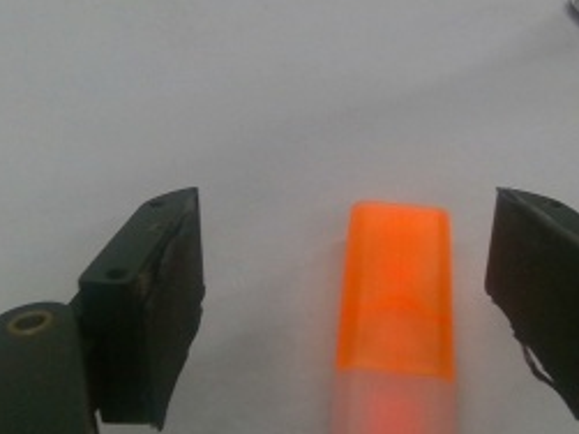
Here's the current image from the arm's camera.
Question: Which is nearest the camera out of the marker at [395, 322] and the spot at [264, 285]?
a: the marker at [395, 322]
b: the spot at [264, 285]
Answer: a

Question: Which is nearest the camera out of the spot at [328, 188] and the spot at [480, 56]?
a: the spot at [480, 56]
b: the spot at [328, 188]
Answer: b

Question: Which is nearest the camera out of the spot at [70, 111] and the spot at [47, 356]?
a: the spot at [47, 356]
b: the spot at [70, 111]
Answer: a

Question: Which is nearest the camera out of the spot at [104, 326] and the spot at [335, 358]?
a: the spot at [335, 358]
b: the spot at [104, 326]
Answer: b

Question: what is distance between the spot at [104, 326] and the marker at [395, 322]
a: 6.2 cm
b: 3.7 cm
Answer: a

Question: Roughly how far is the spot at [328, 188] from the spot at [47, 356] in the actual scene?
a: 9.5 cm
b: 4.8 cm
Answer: a

